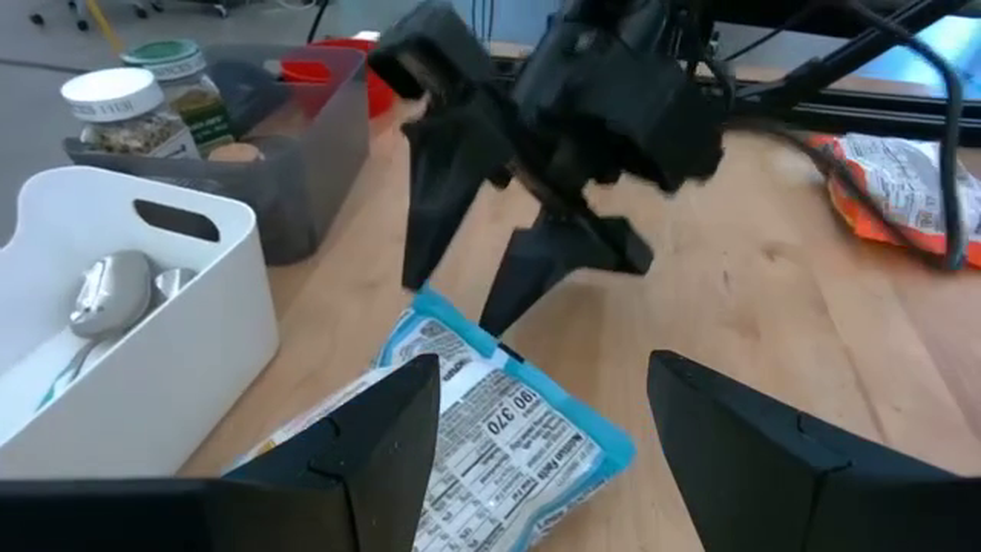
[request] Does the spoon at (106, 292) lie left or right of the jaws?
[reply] Left
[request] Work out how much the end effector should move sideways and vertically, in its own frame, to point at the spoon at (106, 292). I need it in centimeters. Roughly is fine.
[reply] Left 22 cm, then down 4 cm
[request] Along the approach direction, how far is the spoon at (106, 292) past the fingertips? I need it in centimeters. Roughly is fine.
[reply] ~15 cm
